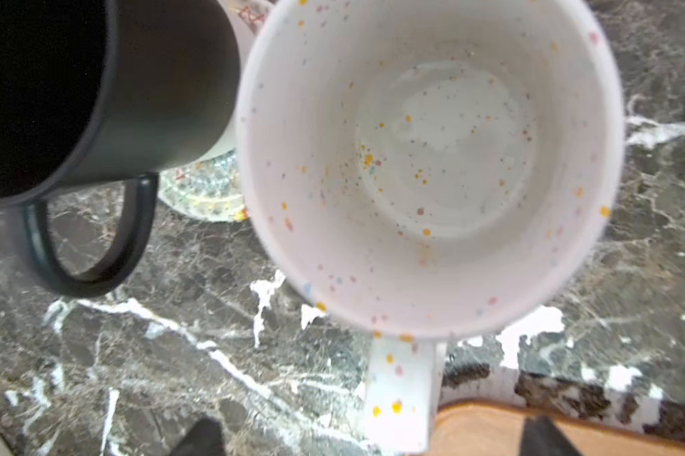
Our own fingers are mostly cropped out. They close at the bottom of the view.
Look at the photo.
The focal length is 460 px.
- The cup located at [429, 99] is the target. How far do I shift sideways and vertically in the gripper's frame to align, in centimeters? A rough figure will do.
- 2cm to the right, 3cm up
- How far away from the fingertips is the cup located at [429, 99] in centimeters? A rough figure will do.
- 13cm
